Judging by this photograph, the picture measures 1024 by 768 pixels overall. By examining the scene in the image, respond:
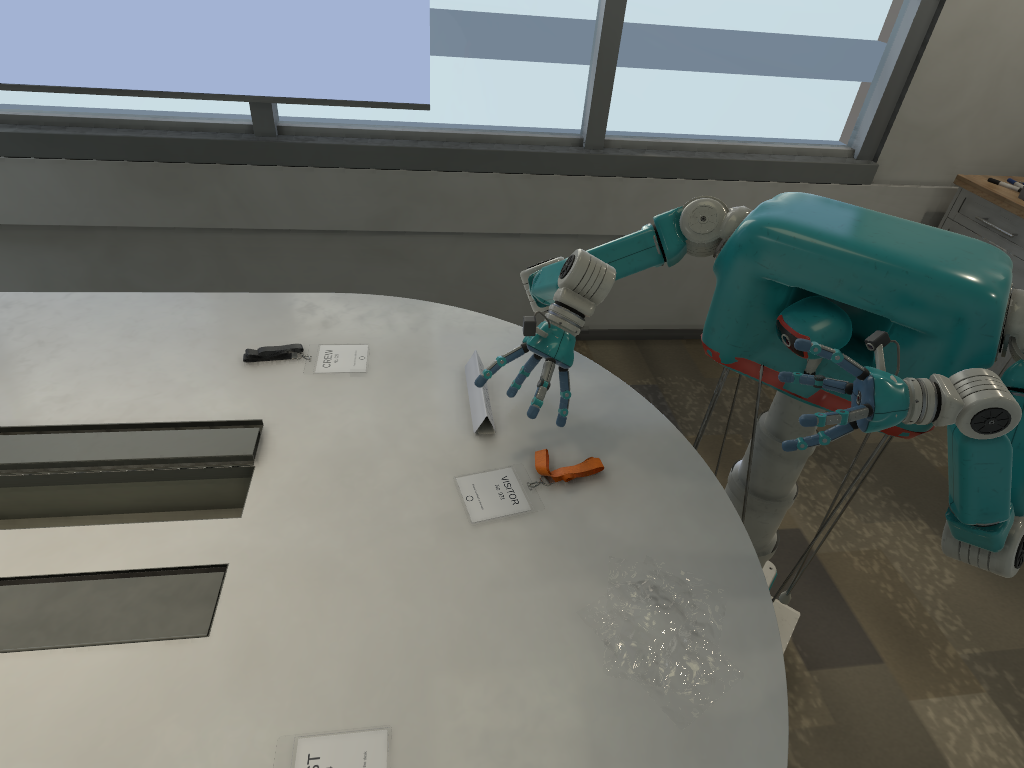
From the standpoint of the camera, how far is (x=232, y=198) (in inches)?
95.06

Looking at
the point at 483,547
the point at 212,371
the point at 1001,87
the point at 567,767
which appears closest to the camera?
the point at 567,767

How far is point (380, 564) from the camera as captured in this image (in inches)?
34.68

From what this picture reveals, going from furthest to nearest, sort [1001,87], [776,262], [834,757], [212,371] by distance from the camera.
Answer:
1. [1001,87]
2. [834,757]
3. [212,371]
4. [776,262]

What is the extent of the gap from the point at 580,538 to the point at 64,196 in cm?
245.5

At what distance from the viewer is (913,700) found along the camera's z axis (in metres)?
1.72

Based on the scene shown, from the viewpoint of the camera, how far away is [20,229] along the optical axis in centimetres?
240.0

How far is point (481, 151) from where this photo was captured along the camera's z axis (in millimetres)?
2430

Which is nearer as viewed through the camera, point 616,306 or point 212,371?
point 212,371

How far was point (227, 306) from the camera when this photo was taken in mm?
1396

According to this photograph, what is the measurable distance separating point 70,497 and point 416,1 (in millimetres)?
1900

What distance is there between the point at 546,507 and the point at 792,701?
1204 mm

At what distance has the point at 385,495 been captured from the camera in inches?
38.76

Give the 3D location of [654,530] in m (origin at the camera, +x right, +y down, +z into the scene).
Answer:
(0.224, 0.231, 0.970)

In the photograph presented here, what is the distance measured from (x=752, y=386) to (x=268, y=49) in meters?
2.40

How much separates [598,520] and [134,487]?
2.482 ft

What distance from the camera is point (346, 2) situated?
208.3 cm

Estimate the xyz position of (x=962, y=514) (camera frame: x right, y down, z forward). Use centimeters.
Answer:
(62.4, 18.1, 85.3)

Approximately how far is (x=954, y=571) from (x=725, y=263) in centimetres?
172.2

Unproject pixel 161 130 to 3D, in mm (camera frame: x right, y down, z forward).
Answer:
(-1314, -950, 2308)

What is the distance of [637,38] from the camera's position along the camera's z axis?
545.5 centimetres

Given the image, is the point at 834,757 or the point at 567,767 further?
the point at 834,757
